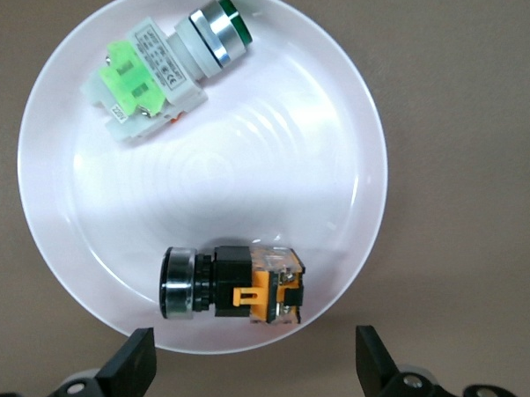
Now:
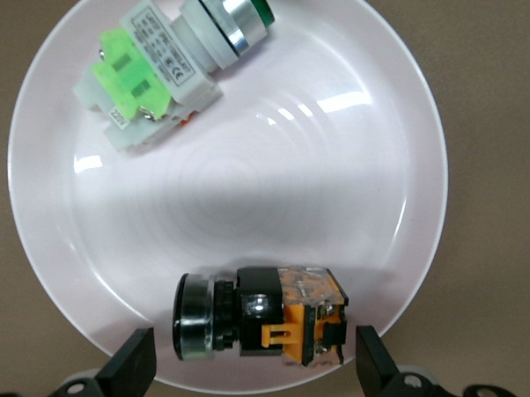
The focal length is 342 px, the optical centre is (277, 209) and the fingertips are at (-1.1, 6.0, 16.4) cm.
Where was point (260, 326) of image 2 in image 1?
[232, 289]
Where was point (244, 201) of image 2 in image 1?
[222, 189]
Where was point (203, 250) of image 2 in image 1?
[187, 231]
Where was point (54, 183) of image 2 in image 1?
[56, 168]
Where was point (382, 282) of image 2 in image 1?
[335, 260]
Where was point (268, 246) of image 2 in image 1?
[241, 228]
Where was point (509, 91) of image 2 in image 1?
[440, 107]
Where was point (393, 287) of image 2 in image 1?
[344, 264]
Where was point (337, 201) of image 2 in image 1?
[300, 192]
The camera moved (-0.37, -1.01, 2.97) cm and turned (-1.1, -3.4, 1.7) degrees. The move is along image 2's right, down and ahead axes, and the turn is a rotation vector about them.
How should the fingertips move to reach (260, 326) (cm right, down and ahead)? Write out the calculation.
Same point in image 1: (232, 289)
Lens distortion: small
With the camera's turn undone = (232, 289) rotated by (1.1, 3.4, -1.7) degrees = (255, 283)
Disparity in y = 283 - 326 = -43 px
Pixels from centre = 283 - 209 = 74 px
Depth = (focal length * move down - pixels from centre * move ahead) / disparity = (342 * (-1.01) - 74 * 2.97) / (-43) = (-345.42 - 219.78) / (-43) = -565.2 / (-43) = 13.1 cm
Right of the camera = (x - centre x) * depth / focal length = (260 - 277) * 13.1 / 342 = -0.7 cm
Down from the camera = (y - centre y) * depth / focal length = (326 - 209) * 13.1 / 342 = 4.5 cm
From the fingertips = (right, down, depth) - fingertips = (-0.7, 4.5, 13.1) - (-1.1, 6.0, 16.4) = (0.4, -1.5, -3.3) cm
Between the fingers? no
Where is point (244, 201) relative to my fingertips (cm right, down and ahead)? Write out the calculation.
Same point in image 1: (222, 189)
Lens distortion: small
With the camera's turn undone = (222, 189) rotated by (1.1, 3.4, -1.7) degrees = (242, 184)
Disparity in y = 184 - 201 = -17 px
Pixels from centre = 184 - 209 = -25 px
Depth = (focal length * move down - pixels from centre * move ahead) / disparity = (342 * (-1.01) - (-25) * 2.97) / (-17) = (-345.42 - (-74.25)) / (-17) = -271.17 / (-17) = 16.0 cm
Right of the camera = (x - centre x) * depth / focal length = (244 - 277) * 16.0 / 342 = -1.5 cm
Down from the camera = (y - centre y) * depth / focal length = (201 - 209) * 16.0 / 342 = -0.4 cm
From the fingertips = (right, down, depth) - fingertips = (-1.5, -0.4, 16.0) - (-1.1, 6.0, 16.4) = (-0.4, -6.4, -0.4) cm
Between the fingers? no
